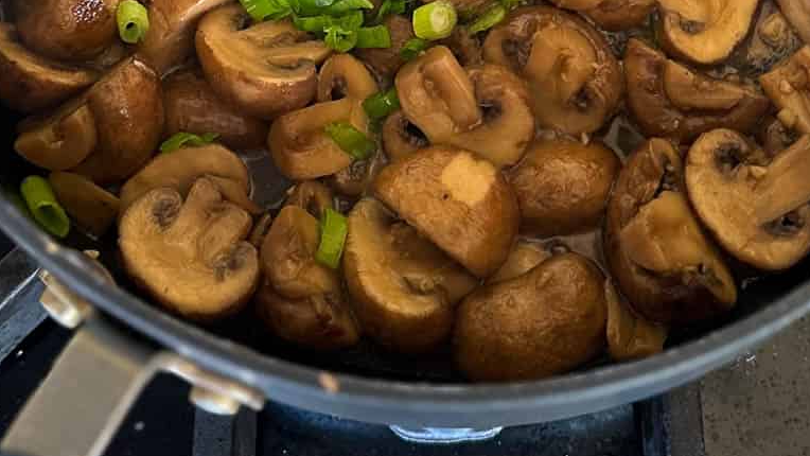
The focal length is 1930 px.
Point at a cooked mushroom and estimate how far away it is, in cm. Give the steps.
Pixel: (663, 242)
Endpoints: (634, 151), (691, 327)
Apparent size = √((691 - 634)² + (327 - 151)²) = 185 px
Actual size ≈ 4.7 cm
Depth = focal length · actual size / apparent size = 1930 · 4.7 / 185 = 49.0 cm
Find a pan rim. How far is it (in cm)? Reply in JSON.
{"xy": [381, 387], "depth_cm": 40.5}
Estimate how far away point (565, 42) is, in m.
0.518
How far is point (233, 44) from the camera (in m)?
0.515
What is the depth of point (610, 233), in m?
0.498
